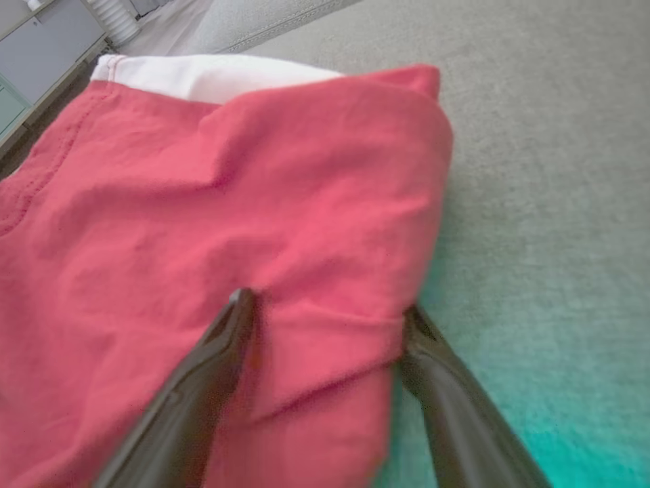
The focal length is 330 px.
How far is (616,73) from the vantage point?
115 mm

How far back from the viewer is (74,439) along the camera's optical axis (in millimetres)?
84

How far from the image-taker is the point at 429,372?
0.237 ft

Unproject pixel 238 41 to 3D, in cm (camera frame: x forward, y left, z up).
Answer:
(48.2, 12.1, 28.3)

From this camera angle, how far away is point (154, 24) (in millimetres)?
2823

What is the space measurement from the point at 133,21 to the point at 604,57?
3700 mm

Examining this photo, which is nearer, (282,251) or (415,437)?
(415,437)

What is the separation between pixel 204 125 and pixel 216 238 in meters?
0.040

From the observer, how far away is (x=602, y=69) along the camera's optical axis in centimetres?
11.9

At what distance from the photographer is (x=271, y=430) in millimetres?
82

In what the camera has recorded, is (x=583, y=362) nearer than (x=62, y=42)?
Yes

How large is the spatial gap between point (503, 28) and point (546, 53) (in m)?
0.032

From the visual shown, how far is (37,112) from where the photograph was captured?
210.4 cm

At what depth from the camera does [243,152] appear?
0.104 metres

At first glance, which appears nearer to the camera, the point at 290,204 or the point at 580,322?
the point at 580,322

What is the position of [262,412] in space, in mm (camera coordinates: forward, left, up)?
(83, 16, -44)

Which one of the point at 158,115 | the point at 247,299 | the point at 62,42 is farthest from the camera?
the point at 62,42

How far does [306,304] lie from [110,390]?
5.8cm

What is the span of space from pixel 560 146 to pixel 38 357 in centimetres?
17.6

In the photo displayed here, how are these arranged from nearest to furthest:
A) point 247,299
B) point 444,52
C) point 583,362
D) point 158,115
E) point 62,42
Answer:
point 583,362 < point 247,299 < point 158,115 < point 444,52 < point 62,42

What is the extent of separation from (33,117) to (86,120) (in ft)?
8.819

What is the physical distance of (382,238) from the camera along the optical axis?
0.083 m

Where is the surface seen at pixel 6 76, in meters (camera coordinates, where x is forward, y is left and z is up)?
(1.822, 1.792, 0.950)
